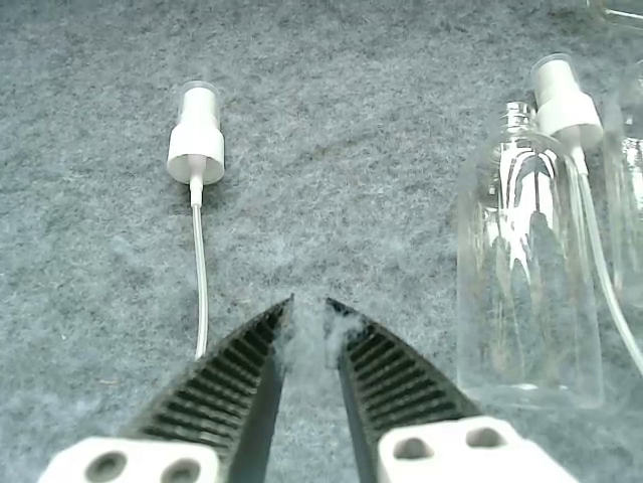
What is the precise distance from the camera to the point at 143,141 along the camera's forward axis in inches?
8.42

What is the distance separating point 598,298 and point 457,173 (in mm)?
73

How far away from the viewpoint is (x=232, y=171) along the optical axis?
0.670 ft

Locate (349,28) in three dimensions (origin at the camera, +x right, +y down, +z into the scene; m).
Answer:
(0.014, -0.110, 0.238)

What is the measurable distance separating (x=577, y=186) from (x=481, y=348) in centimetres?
8.2

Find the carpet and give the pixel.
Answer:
(100, 150)

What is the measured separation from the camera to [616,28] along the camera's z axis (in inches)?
8.99

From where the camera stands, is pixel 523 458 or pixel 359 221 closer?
pixel 523 458

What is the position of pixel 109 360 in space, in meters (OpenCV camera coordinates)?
(-0.079, 0.045, 0.170)

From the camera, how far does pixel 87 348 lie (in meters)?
0.17

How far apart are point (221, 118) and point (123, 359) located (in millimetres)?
117

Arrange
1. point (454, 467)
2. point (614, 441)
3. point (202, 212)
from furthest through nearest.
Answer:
point (202, 212)
point (614, 441)
point (454, 467)

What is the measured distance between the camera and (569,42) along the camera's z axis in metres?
0.23

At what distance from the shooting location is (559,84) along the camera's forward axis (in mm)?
198

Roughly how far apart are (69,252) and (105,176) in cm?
3.8

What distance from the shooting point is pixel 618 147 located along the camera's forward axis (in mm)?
199

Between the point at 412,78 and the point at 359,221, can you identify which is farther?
the point at 412,78

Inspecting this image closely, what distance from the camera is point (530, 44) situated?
22.7cm
